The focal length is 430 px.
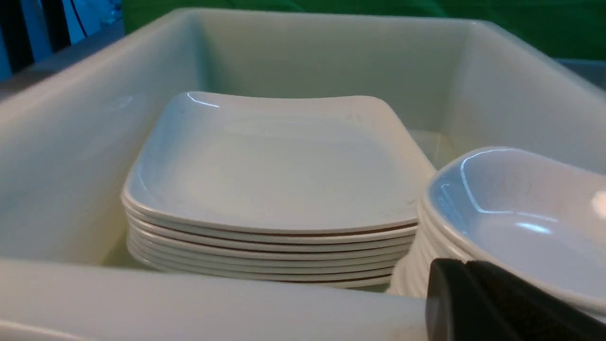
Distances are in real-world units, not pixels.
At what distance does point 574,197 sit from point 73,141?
1.030ft

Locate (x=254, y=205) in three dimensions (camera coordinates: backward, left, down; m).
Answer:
(-0.316, 0.037, 0.022)

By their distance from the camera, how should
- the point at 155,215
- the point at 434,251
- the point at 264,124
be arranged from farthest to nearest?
the point at 264,124
the point at 155,215
the point at 434,251

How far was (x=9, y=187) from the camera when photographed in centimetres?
23.6

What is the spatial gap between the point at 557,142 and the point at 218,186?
0.256 metres

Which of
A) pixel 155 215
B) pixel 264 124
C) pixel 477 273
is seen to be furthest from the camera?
pixel 264 124

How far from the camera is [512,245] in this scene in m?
0.220

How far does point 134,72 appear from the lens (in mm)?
384

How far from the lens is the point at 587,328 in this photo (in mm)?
81

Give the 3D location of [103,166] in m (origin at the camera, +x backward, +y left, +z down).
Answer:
(-0.333, 0.156, -0.007)

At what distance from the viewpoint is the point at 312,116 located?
0.471m

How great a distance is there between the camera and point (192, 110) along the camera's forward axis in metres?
0.459

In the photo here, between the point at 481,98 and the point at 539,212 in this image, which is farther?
the point at 481,98

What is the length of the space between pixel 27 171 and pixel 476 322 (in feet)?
0.846

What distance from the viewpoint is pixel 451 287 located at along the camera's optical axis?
0.097 metres

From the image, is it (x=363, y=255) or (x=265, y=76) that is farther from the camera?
(x=265, y=76)

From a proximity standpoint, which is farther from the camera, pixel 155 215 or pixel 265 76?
pixel 265 76

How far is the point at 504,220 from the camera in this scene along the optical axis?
0.778ft

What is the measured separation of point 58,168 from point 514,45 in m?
0.403

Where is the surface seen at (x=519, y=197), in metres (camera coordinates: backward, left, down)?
(-0.243, -0.121, 0.012)

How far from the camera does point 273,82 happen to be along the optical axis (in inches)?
21.80

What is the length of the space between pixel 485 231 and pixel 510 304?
5.89 inches

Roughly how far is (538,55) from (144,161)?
35.5cm
